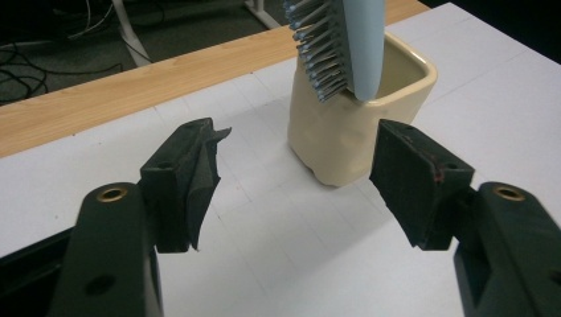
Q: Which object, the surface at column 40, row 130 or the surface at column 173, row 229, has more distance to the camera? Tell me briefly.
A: The surface at column 40, row 130 lies farther out.
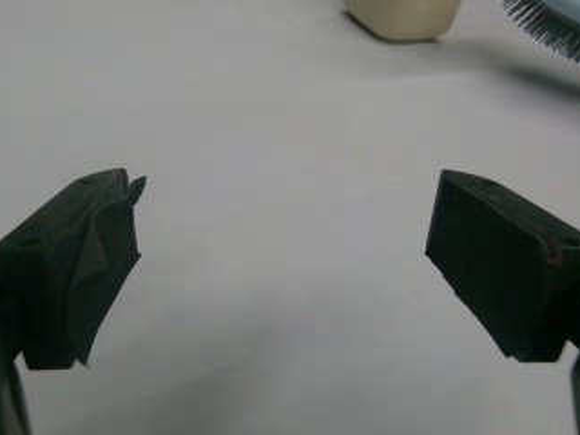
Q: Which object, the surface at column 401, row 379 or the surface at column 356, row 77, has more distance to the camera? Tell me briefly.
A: The surface at column 356, row 77 lies farther out.
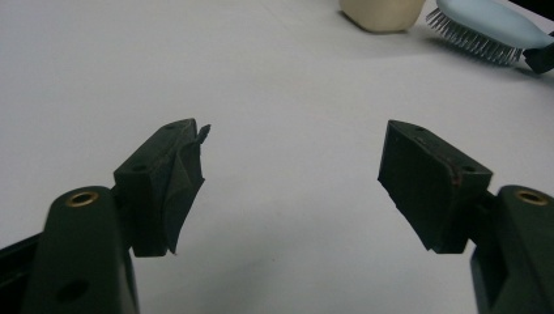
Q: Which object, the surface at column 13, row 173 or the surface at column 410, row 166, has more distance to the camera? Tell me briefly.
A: The surface at column 13, row 173 lies farther out.
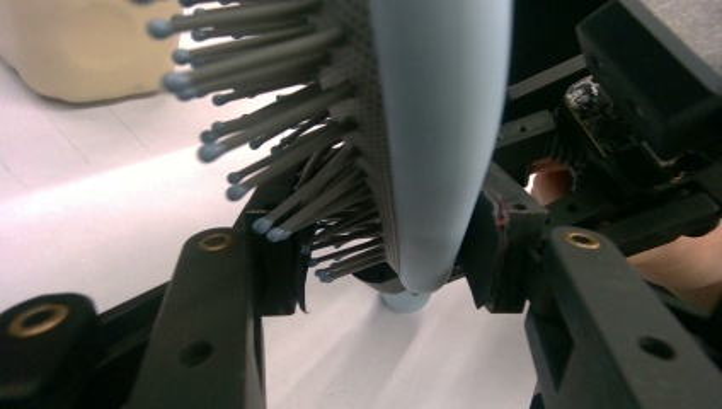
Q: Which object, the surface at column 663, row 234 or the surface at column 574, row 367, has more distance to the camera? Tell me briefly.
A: The surface at column 663, row 234 lies farther out.
